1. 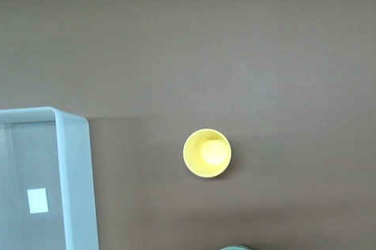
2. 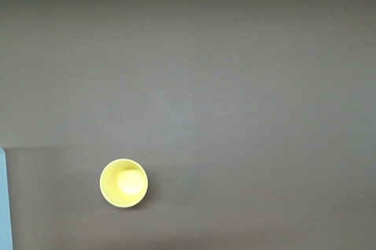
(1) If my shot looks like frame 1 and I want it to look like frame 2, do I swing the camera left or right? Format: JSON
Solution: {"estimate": "right"}
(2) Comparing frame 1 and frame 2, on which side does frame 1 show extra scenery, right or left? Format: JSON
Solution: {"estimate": "left"}
